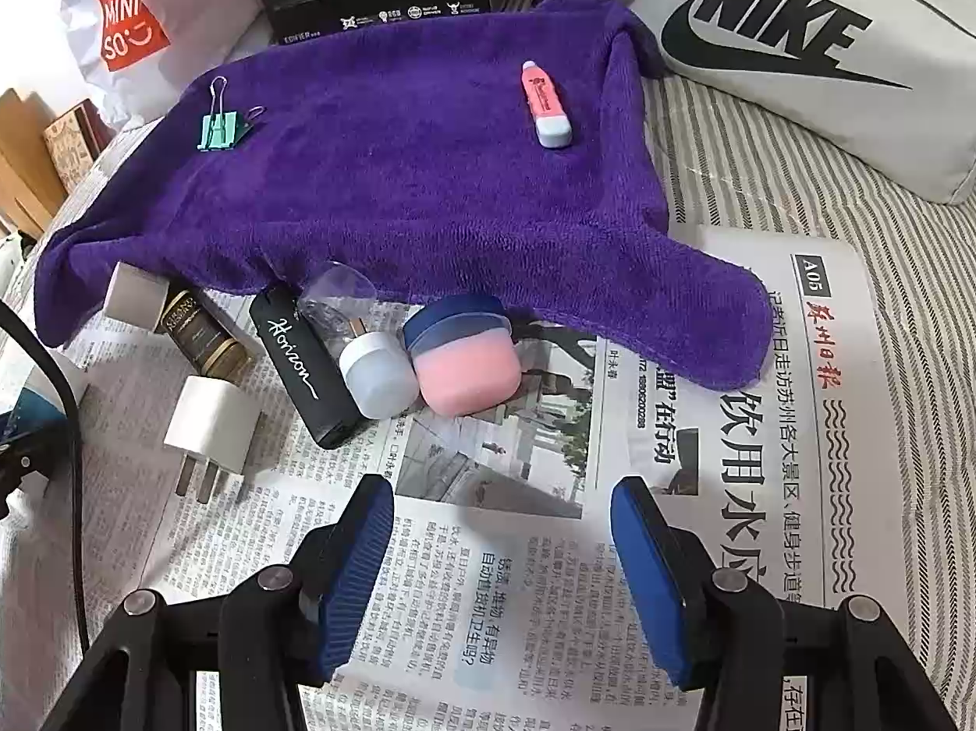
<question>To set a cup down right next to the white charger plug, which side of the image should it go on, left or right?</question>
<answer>left</answer>
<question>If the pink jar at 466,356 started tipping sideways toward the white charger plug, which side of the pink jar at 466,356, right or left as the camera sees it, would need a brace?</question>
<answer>left</answer>
